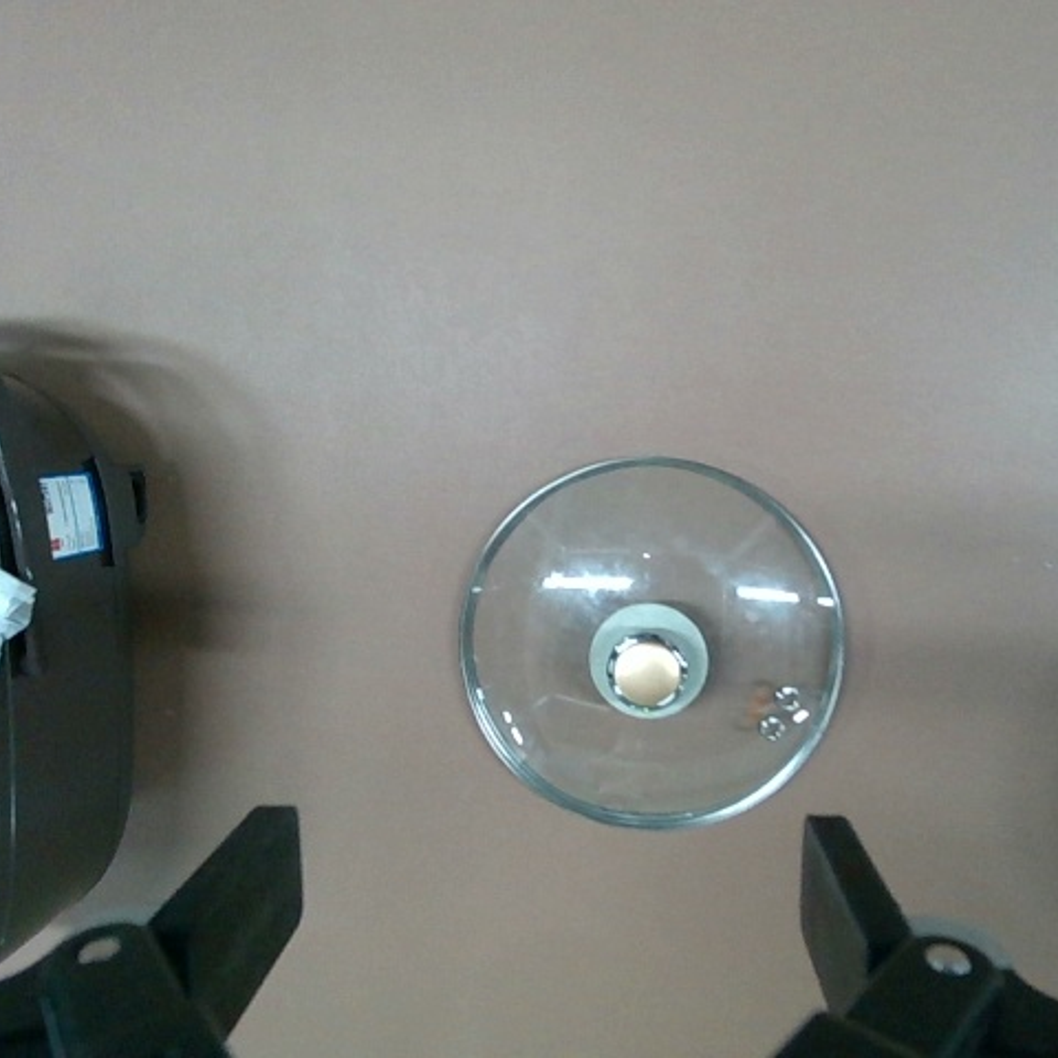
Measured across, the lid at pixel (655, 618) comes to 24.1cm.
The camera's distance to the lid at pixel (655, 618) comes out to 50.5cm.
